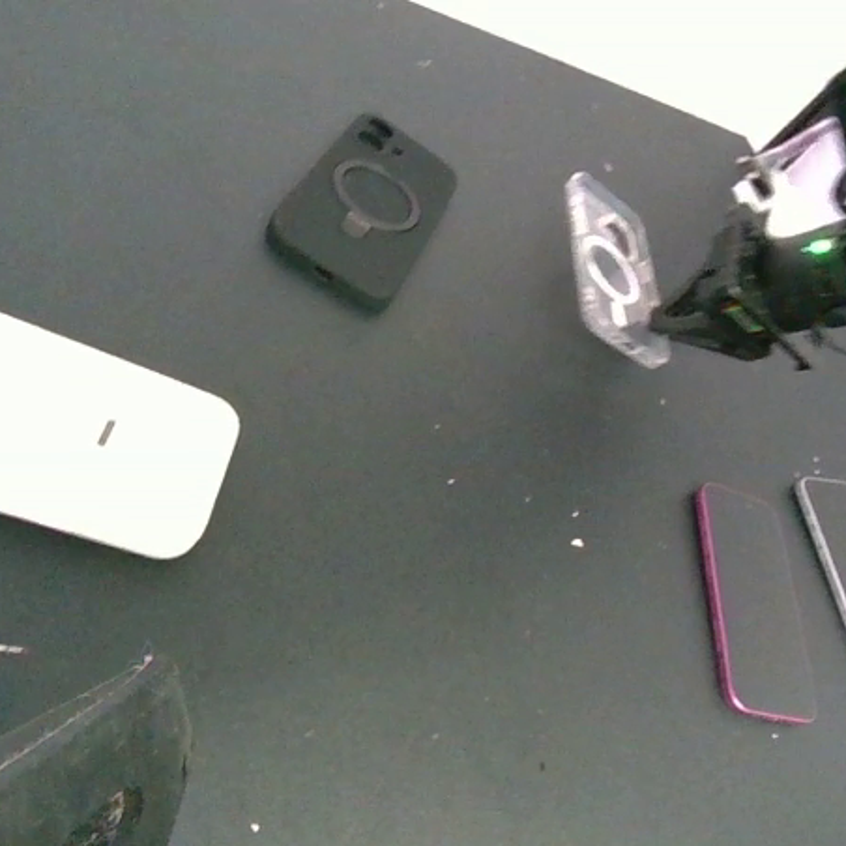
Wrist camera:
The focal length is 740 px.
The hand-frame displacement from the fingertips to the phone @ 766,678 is 13.9cm right, 23.1cm down and 26.0cm forward.
